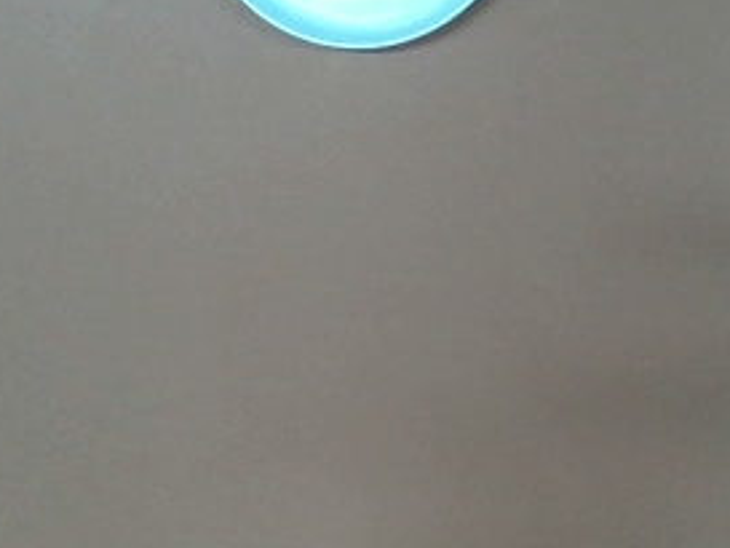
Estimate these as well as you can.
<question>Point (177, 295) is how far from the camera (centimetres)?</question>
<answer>About 64.0 cm</answer>
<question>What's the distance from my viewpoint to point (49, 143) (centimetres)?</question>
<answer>About 63.1 cm</answer>
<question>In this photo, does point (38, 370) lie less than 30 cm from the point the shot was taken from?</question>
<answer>No</answer>
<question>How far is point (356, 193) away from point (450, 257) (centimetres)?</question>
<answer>About 6.7 cm</answer>
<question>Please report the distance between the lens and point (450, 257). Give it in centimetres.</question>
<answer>About 61.5 cm</answer>
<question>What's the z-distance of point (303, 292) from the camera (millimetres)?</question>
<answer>About 630 mm</answer>
